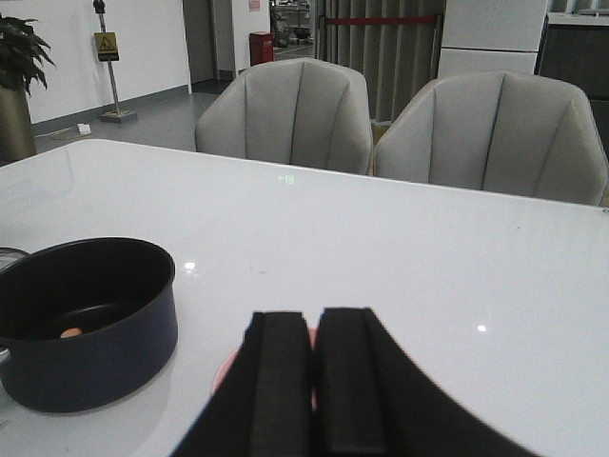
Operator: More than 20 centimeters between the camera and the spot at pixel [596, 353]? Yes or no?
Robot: yes
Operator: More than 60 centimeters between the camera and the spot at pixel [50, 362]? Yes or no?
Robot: no
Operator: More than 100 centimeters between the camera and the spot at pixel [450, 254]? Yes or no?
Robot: no
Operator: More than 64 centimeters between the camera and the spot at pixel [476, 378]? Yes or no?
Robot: no
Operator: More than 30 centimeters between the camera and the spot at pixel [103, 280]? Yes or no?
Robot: yes
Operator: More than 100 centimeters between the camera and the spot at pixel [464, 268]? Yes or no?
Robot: no
